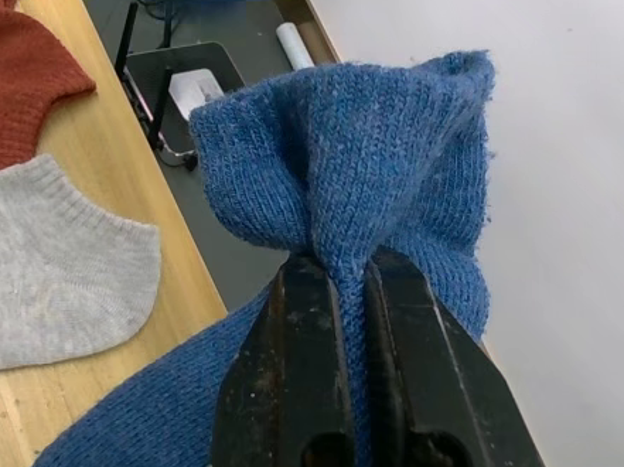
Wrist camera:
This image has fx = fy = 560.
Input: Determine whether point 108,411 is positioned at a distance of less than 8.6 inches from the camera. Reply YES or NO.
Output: YES
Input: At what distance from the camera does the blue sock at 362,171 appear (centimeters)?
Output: Looks like 9.5 centimeters.
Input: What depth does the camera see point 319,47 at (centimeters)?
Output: 131.4 centimeters.
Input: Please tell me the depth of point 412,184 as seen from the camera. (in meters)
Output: It's 0.101 meters away.
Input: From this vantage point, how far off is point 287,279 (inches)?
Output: Depth: 3.2 inches.
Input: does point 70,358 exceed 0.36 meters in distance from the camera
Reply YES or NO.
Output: NO
